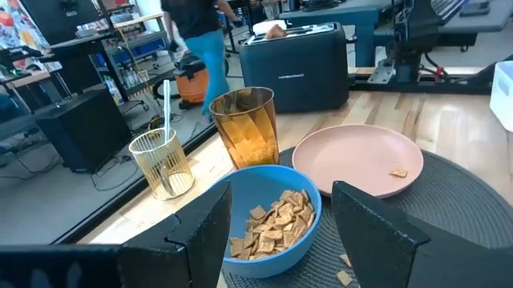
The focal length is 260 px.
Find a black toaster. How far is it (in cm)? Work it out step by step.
Position in the image: (296, 54)
Edge pixels: (241, 68), (347, 63)
Size in the image = sqrt((347 - 241)^2 + (68 - 63)^2) = 106 px
Real size ≈ 23.9 cm
Distance from the camera = focal length * real size / size in the image = 260 * 23.9 / 106 = 58.6 cm
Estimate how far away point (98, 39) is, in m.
2.78
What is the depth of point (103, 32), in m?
2.92
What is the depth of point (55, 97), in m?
2.54
